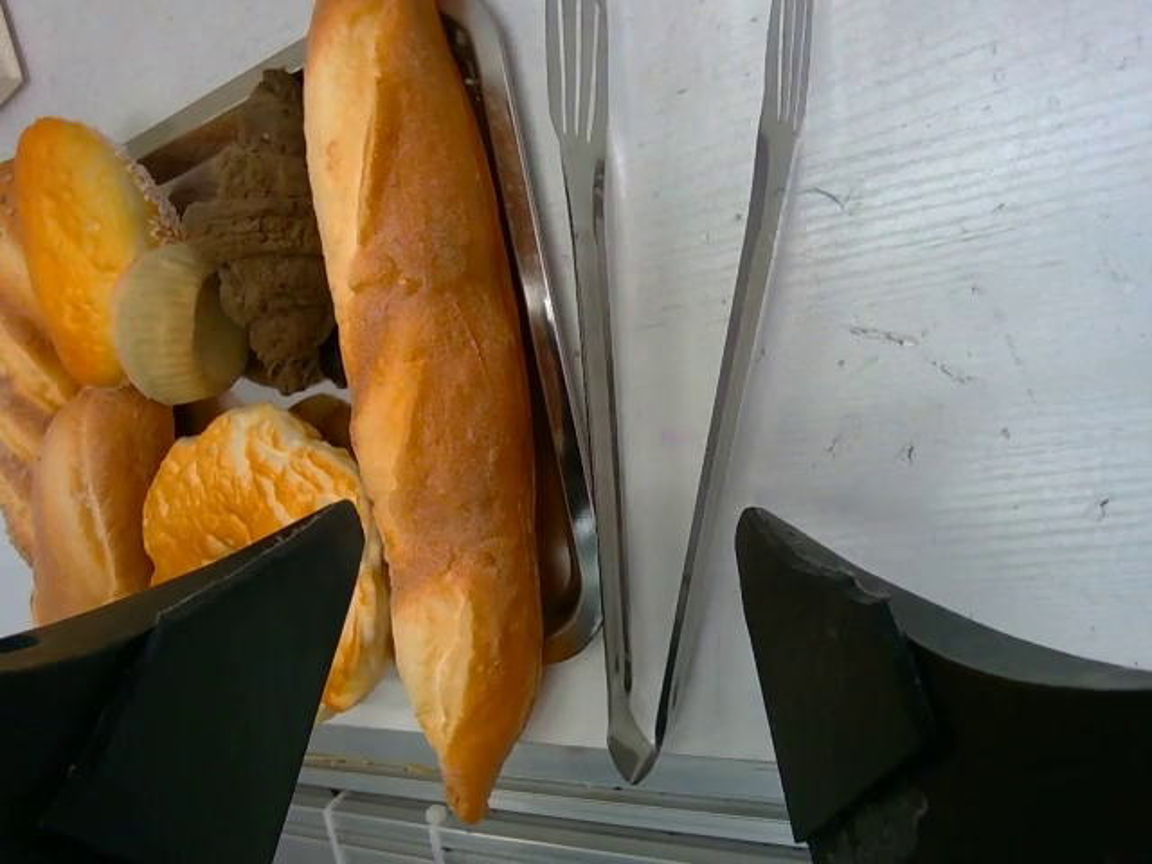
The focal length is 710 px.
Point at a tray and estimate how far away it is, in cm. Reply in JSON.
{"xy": [182, 143], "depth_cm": 32.0}
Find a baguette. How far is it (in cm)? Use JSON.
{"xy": [398, 162], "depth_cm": 22.8}
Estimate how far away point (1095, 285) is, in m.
0.189
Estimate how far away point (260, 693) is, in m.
0.104
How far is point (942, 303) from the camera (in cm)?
20.6
